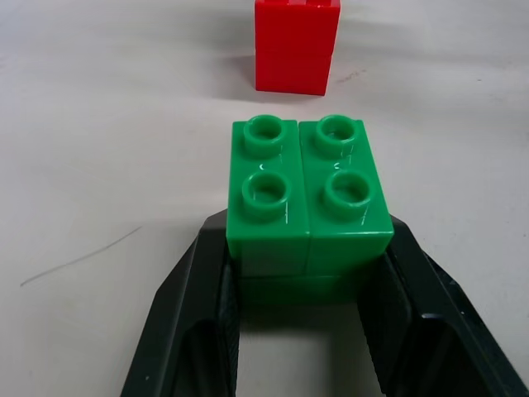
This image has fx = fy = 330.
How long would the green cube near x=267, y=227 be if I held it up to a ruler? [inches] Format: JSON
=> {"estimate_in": 1.5}
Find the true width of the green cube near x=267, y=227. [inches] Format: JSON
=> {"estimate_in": 0.6}
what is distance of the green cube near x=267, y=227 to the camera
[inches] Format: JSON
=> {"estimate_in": 2.6}
